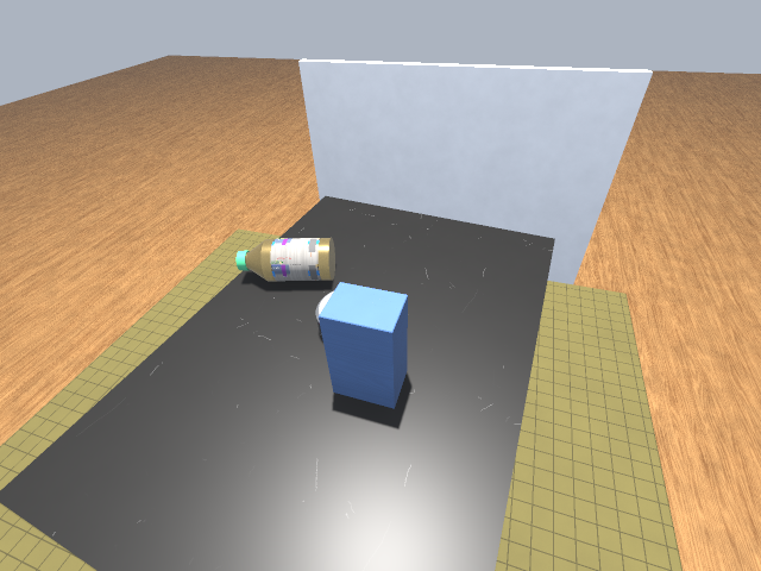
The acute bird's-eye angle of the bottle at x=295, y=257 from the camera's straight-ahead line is 87 degrees.
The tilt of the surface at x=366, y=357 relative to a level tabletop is 90 degrees.
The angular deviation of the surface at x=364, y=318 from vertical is 90 degrees.
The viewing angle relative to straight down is 49 degrees.
